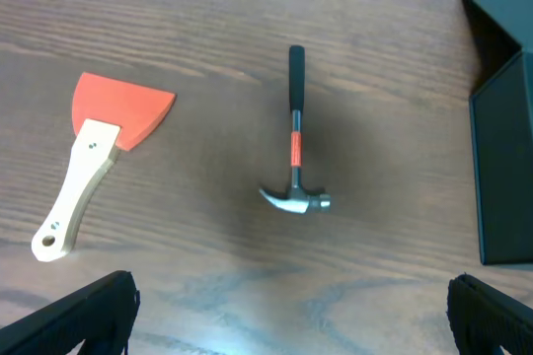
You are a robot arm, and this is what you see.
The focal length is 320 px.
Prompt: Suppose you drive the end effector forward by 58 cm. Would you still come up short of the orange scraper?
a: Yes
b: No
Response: b

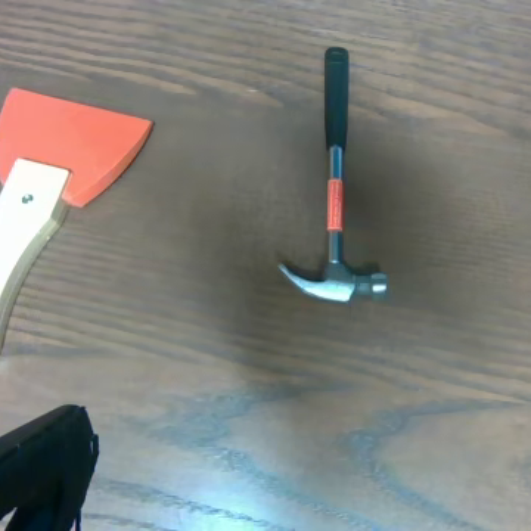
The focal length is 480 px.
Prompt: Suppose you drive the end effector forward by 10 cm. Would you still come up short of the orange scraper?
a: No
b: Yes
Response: b

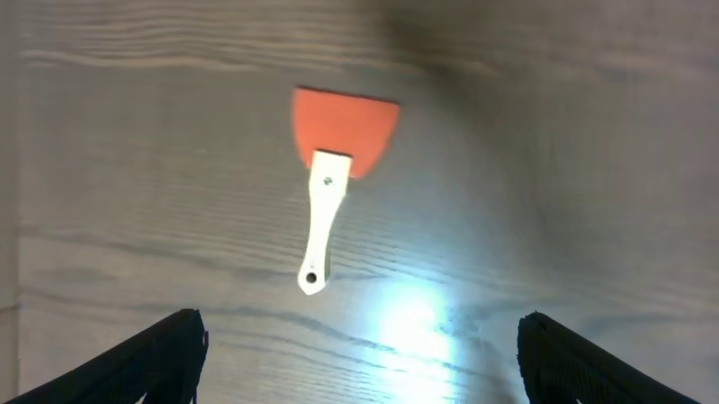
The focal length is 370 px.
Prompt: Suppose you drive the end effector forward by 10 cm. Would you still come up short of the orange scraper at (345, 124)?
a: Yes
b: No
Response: a

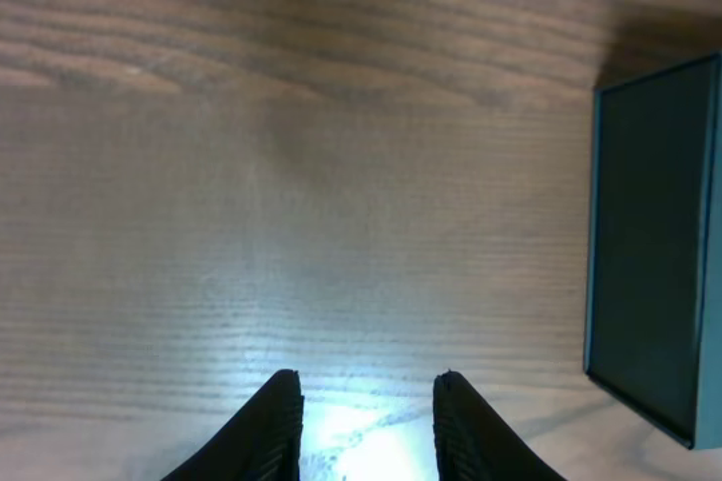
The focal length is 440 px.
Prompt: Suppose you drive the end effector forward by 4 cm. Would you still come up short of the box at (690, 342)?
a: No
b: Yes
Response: b

